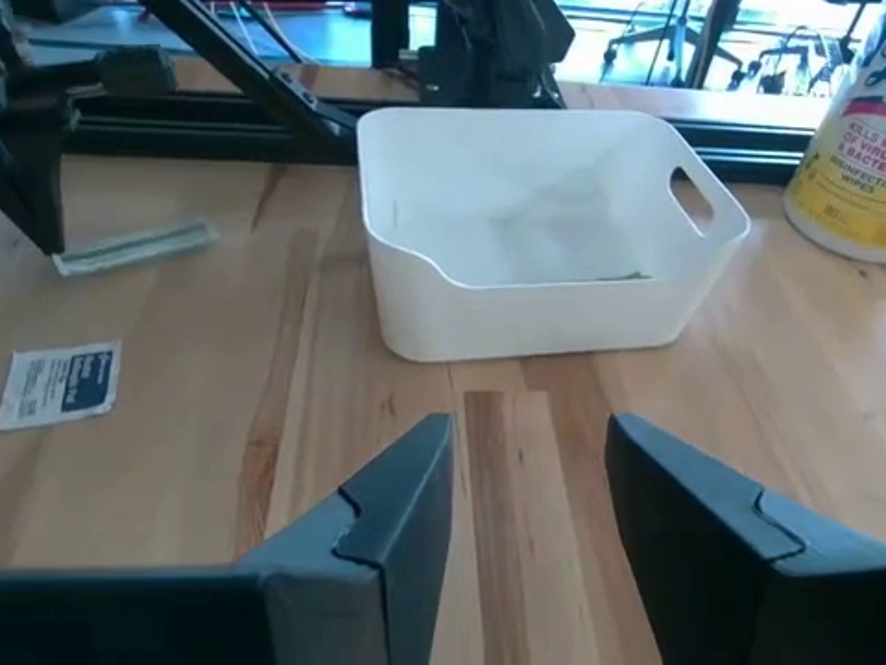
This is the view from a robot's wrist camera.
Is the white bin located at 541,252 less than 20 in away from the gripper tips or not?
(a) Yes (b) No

(a)

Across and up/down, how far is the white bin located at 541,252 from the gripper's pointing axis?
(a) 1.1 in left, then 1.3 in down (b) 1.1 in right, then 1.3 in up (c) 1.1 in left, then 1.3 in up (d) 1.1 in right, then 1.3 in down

(d)

